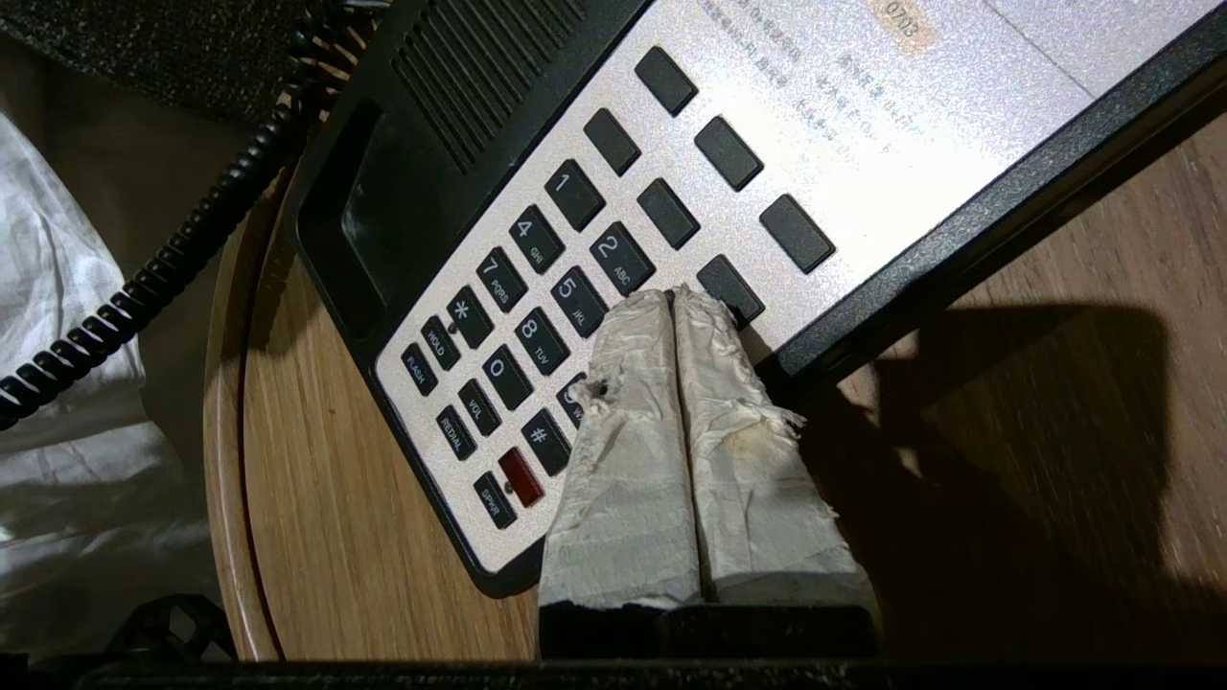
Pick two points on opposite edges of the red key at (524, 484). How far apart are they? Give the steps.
True size ~ 1.5 cm
Edges: (505, 453), (535, 502)
Size in the image = sqrt((535 - 505)**2 + (502 - 453)**2) = 57 px
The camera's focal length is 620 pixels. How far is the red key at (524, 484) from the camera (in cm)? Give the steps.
Depth = focal length * true size / size in the image = 620 * 1.5 / 57 = 16.3 cm
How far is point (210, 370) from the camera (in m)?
0.29
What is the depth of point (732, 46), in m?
0.12
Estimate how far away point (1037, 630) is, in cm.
14.2
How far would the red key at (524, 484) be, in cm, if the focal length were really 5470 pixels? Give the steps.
Depth = focal length * true size / size in the image = 5470 * 1.5 / 57 = 143.9 cm
